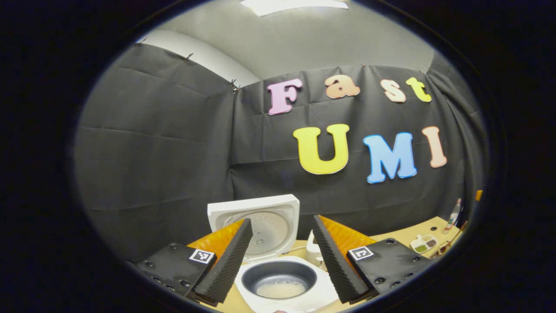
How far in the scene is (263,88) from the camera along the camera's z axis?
1.14m

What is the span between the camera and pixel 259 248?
1.219 ft

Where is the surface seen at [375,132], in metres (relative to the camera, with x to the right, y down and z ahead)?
(0.603, -0.186, 0.702)

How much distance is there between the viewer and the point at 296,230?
1.376ft

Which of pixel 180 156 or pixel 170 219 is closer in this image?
pixel 170 219

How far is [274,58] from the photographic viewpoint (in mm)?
2026

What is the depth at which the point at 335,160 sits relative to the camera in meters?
0.79

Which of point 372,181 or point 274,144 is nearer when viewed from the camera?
point 372,181

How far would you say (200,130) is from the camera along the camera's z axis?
2.861 ft

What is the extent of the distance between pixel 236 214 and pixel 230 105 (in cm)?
120.5

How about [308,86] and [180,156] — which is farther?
[308,86]

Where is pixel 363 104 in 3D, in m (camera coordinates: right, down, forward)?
(0.575, -0.419, 0.743)

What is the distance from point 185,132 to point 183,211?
57.0cm

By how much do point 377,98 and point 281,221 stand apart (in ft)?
3.32

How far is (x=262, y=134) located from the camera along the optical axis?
1.05 meters

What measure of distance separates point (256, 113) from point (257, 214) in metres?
0.99

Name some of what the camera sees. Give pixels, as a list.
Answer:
- bright light panel [295, 5]
- pale grey ceiling [304, 38]

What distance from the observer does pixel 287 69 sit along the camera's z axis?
2.37 metres
